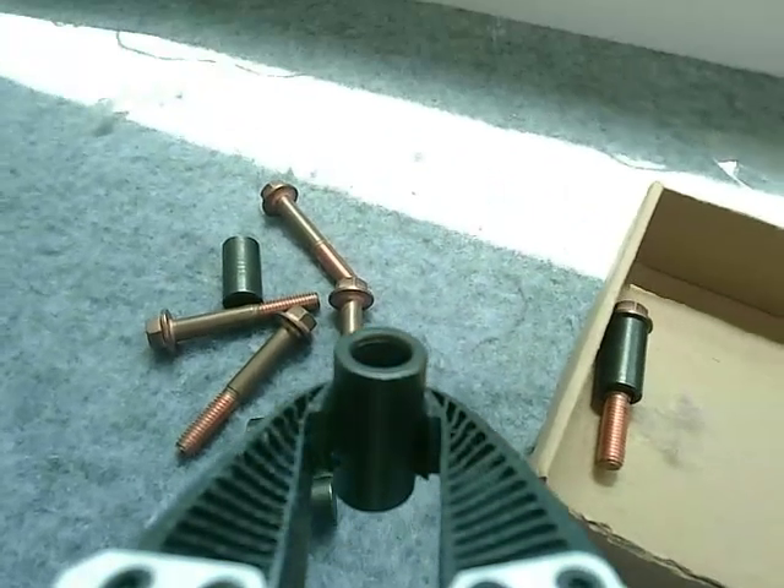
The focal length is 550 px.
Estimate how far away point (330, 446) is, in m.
0.117
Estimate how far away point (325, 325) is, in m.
0.257
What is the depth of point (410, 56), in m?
0.392
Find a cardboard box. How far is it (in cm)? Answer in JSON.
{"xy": [690, 517], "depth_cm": 21.0}
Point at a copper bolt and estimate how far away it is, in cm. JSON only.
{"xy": [298, 321], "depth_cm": 24.1}
